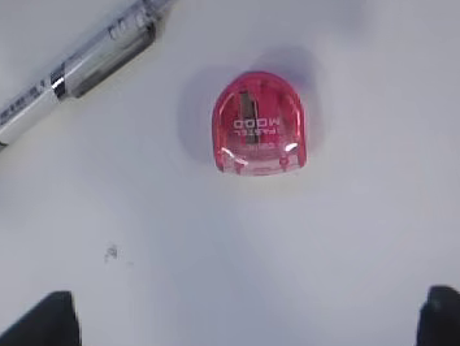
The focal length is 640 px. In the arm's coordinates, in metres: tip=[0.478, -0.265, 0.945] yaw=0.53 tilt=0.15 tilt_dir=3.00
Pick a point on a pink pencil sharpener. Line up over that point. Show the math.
Pink pencil sharpener: pixel (257, 125)
Going straight down, the gripper lands at: (278, 129)
Offset right in the picture ≈ -0.008 m
Offset up in the picture ≈ 0.001 m
Picture right, in the arm's axes = (cos(yaw), sin(yaw)) = (cos(0.53), sin(0.53)) = (0.863, 0.506)
Picture up, in the arm's axes = (-sin(yaw), cos(yaw)) = (-0.506, 0.863)
Move = offset right × picture right + offset up × picture up = -0.008 × (0.863, 0.506) + 0.001 × (-0.506, 0.863) = (-0.007, -0.003) m
Target = tip + move = (0.478, -0.265) + (-0.007, -0.003) = (0.471, -0.268) m
Length of the move = √((-0.007)² + (-0.003)²) = 0.008 m
Lined up before the move (within 0.02 m)? 0.008 < 0.02, so yes
